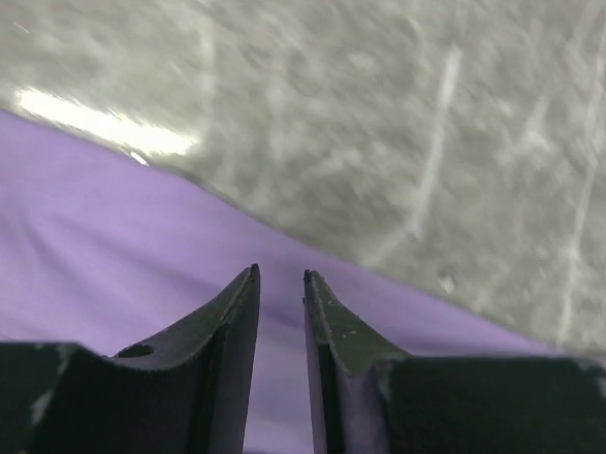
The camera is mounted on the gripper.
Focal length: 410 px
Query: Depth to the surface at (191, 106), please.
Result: Close to 185 mm.
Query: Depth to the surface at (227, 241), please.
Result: Close to 198 mm.
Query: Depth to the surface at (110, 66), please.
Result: Close to 175 mm.
